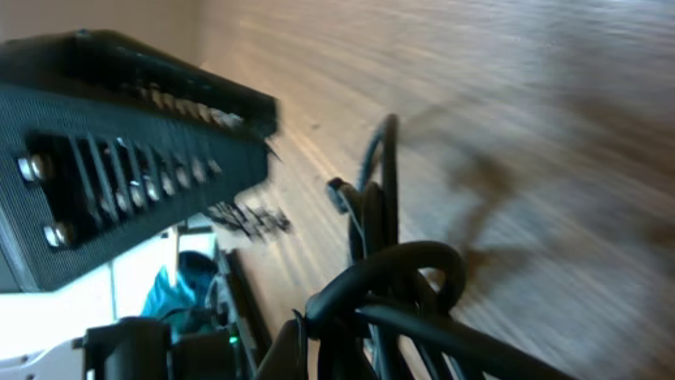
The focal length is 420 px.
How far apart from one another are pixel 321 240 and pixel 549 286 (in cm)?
18.1

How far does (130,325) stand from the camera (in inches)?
14.75

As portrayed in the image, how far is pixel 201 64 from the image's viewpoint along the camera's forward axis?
0.70 metres

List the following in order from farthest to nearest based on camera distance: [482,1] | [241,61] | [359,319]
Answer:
[241,61], [482,1], [359,319]

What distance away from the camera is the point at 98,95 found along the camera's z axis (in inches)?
4.33

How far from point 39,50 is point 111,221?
6.7 cm

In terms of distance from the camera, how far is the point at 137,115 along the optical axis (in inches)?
4.32

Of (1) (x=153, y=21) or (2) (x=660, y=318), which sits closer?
(2) (x=660, y=318)

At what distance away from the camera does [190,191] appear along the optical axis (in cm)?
12.2

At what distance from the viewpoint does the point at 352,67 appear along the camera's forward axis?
0.26 meters

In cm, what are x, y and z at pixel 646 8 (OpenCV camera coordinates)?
(8.3, -4.9, 11.5)

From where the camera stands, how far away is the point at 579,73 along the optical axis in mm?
133

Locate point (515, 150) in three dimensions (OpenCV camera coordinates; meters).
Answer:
(0.064, -0.014, 0.155)

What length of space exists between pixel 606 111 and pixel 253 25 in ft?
1.24

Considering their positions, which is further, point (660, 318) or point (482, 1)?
point (482, 1)

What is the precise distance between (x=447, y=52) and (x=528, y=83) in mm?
45

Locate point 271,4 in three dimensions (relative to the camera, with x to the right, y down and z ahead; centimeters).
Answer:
(-6.0, -16.9, 37.9)

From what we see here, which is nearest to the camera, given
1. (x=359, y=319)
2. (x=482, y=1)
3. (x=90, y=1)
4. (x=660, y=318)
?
(x=359, y=319)

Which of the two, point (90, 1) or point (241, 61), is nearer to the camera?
point (241, 61)

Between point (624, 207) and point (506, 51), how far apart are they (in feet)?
0.22

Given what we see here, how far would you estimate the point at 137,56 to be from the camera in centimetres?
15.0

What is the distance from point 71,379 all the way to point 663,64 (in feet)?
1.35

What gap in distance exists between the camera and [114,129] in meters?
0.11
